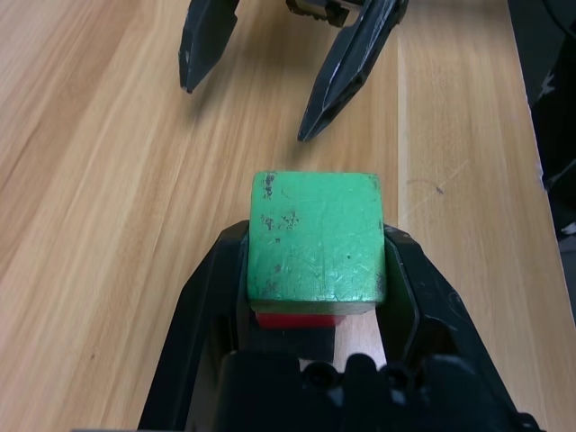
- Find the depth of the matte green cube located at [315, 238].
[A] 34.4 cm
[B] 10.1 cm
[C] 22.9 cm
[D] 15.2 cm
- [B] 10.1 cm
- Depth estimate for the point at [196, 156], please.
[A] 14.7 cm
[B] 39.1 cm
[C] 9.0 cm
[D] 24.0 cm
- [D] 24.0 cm
- The point at [93, 113] is further than the point at [40, 391] by how much?
[A] 8.1 cm
[B] 4.2 cm
[C] 15.7 cm
[D] 30.4 cm
- [A] 8.1 cm
- Next, the distance between the matte green cube located at [315, 238] and the point at [196, 156].
[A] 16.2 cm
[B] 26.1 cm
[C] 10.1 cm
[D] 42.0 cm
- [A] 16.2 cm
- what is distance of the point at [531, 350] to the camera
[A] 151.8 cm
[B] 36.7 cm
[C] 18.0 cm
[D] 74.6 cm
- [C] 18.0 cm
- Order the point at [300, 43] and the point at [271, 212] by distance to the camera: which is closest?
[A] the point at [300, 43]
[B] the point at [271, 212]
- [B] the point at [271, 212]
